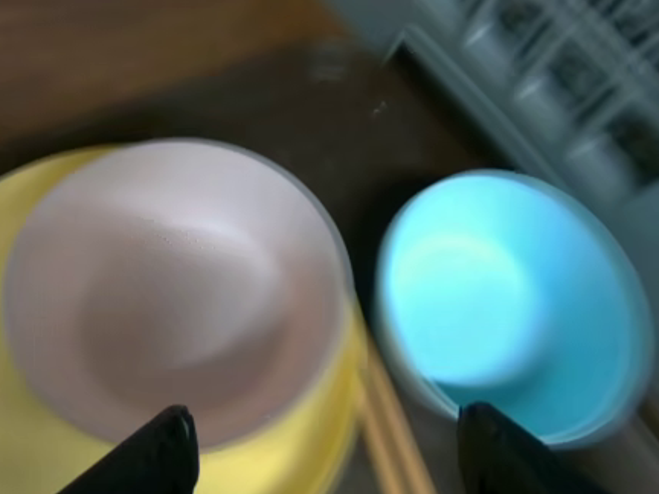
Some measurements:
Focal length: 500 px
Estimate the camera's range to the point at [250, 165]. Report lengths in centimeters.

20.2 cm

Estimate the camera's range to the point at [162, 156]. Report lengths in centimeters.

20.5 cm

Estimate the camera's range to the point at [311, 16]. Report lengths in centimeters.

31.3 cm

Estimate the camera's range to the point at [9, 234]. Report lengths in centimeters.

20.3 cm

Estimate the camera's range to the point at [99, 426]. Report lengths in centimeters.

17.0 cm

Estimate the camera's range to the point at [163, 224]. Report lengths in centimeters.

22.5 cm

